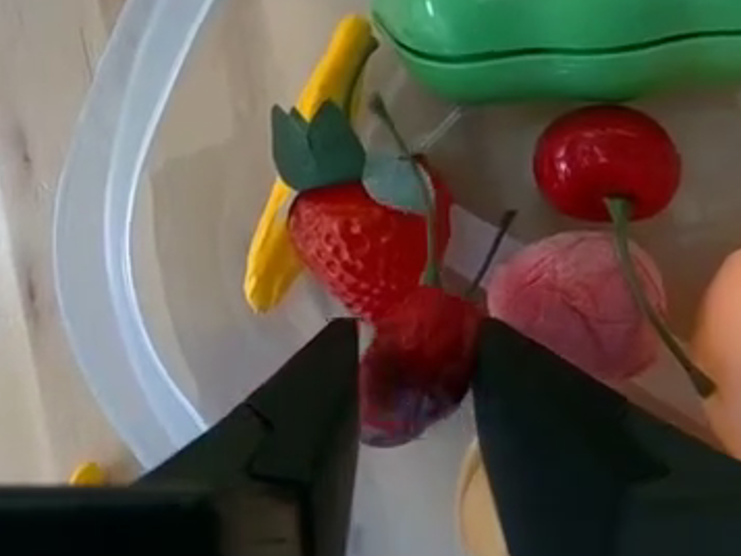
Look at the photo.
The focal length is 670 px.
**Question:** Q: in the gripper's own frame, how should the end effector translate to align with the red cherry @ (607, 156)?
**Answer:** right by 3.0 centimetres, then up by 2.9 centimetres

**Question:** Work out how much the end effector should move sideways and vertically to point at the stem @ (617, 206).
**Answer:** right by 3.2 centimetres, then up by 2.1 centimetres

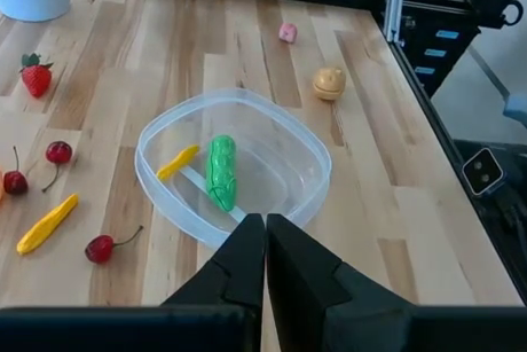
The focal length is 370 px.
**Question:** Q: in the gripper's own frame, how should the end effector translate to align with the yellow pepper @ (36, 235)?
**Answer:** left by 18.4 centimetres, then down by 10.7 centimetres

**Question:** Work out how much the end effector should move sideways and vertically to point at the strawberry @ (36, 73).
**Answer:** left by 24.1 centimetres, then up by 1.4 centimetres

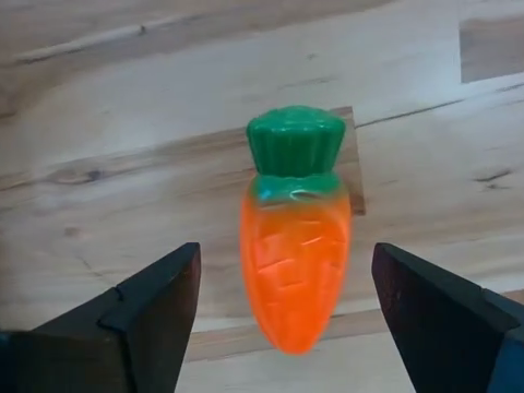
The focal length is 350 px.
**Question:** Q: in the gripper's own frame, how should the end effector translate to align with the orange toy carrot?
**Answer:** right by 0.2 centimetres, then up by 0.9 centimetres

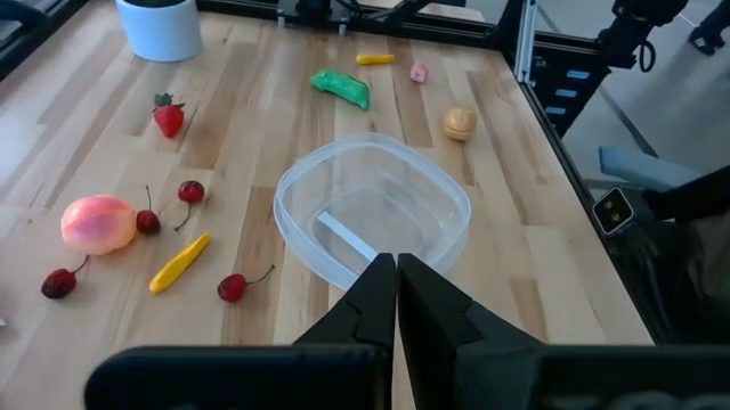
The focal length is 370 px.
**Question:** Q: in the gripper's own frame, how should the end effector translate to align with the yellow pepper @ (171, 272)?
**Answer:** left by 18.2 centimetres, then down by 10.7 centimetres

